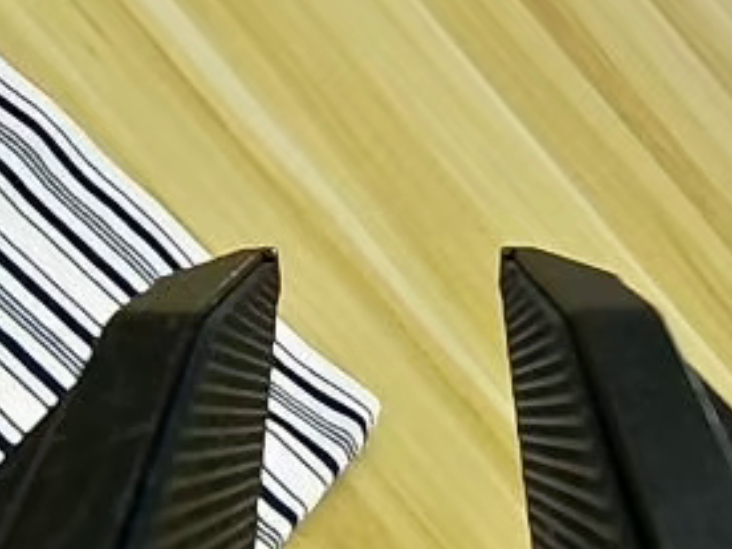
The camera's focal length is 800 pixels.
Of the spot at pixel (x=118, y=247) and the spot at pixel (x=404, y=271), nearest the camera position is the spot at pixel (x=118, y=247).
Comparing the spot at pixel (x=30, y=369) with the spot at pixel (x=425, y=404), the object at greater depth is the spot at pixel (x=425, y=404).
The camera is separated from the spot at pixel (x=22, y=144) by 237mm.
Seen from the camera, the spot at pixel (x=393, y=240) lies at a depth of 300mm.
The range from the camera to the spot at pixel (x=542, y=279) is 84mm.
